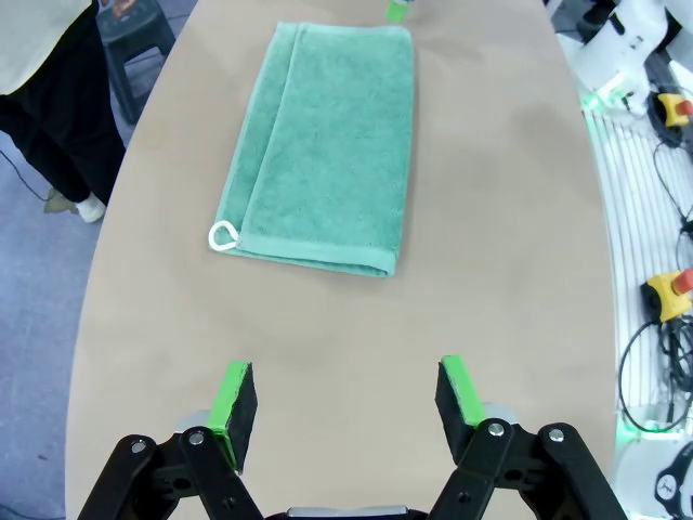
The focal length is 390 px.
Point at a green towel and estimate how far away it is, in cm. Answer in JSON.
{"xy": [314, 197], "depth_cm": 39.7}
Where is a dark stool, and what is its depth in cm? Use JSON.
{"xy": [143, 29], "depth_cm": 105.5}
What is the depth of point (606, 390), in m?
0.369
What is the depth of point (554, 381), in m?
0.368
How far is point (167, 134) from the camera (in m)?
0.406
